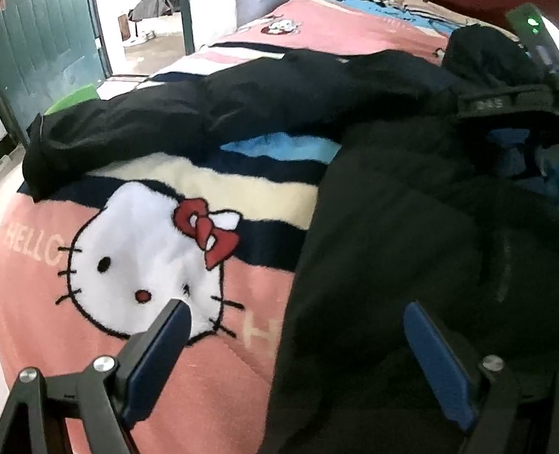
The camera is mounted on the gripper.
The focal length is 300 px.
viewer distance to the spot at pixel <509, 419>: 0.042 m
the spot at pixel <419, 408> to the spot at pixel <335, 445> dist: 0.042 m
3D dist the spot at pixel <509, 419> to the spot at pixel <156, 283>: 0.214 m
